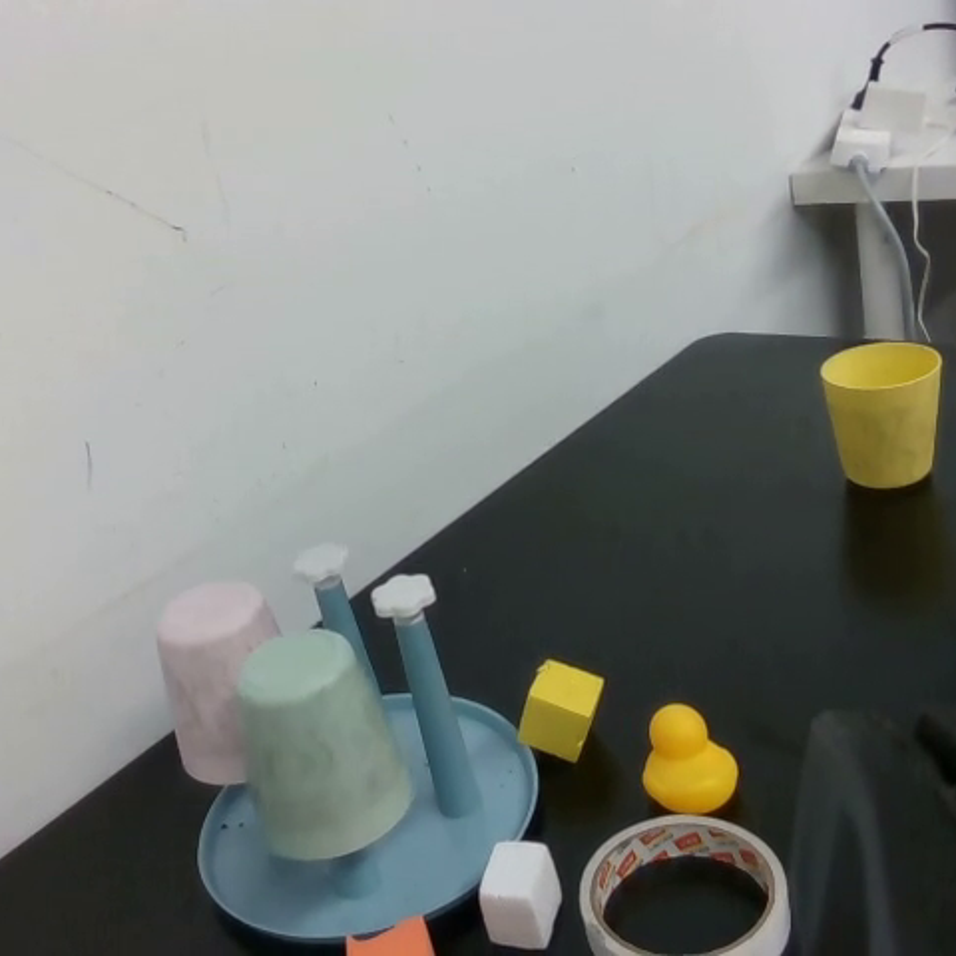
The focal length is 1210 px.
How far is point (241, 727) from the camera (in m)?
0.549
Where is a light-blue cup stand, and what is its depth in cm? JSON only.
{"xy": [478, 753], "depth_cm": 68.1}
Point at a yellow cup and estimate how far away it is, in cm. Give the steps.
Pixel: (879, 411)
Edges: (881, 343), (881, 488)
Size in pixels = 488 - 343 = 145 px
Physical size ≈ 10.9 cm
Distance from the camera = focal length * physical size / size in pixels = 1210 * 10.9 / 145 = 91.0 cm
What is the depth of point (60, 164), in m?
0.685
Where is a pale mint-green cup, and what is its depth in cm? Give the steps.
Pixel: (321, 739)
Edges: (278, 637), (353, 851)
Size in pixels = sqrt((353 - 278)^2 + (851 - 637)^2) = 227 px
Physical size ≈ 10.2 cm
Distance from the camera = focal length * physical size / size in pixels = 1210 * 10.2 / 227 = 54.4 cm
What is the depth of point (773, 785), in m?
0.611
